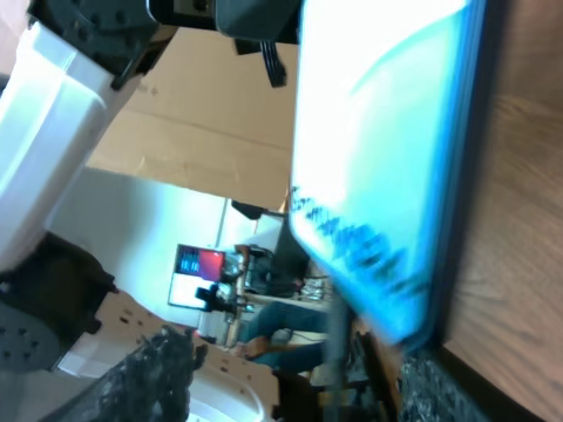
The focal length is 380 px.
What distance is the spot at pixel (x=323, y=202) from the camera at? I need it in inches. That's 3.7 inches.
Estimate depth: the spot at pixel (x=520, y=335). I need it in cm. Depth: 28.9 centimeters.
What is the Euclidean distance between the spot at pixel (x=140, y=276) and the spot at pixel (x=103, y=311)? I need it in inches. Somewhere around 147.5 inches.
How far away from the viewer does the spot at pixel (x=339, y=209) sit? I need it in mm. The camera is 87 millimeters from the spot at pixel (x=339, y=209).
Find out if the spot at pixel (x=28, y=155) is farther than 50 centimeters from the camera nope
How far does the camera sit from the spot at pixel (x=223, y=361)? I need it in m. That's 0.380 meters.
